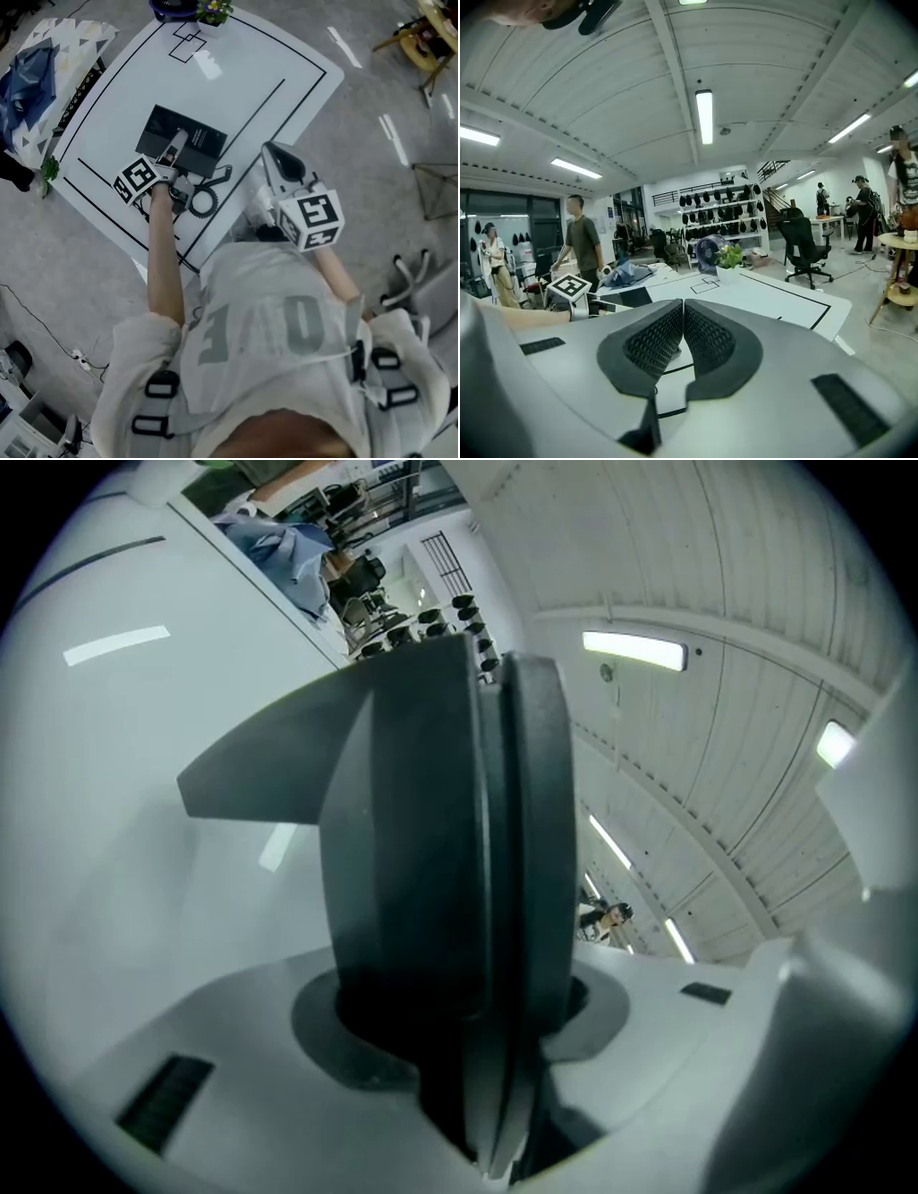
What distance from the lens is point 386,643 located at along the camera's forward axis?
190.2 centimetres

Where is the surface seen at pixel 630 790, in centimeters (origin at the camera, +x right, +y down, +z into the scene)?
(254.2, -56.0, 273.4)

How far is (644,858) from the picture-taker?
3.09 m

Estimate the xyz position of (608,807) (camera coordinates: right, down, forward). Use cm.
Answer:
(279.4, -38.1, 360.6)

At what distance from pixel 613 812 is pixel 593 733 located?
1.50 meters

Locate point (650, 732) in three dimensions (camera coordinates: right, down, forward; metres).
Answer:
(2.145, -1.071, 1.865)

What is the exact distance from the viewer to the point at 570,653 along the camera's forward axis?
2392 mm

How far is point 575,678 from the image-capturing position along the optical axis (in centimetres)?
264.6

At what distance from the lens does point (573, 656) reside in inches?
92.47

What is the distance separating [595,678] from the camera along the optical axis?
7.351ft

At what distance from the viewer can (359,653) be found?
1928 mm

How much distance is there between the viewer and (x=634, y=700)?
1.85 m

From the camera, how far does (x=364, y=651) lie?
191.4 cm

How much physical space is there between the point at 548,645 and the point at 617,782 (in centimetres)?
243.1
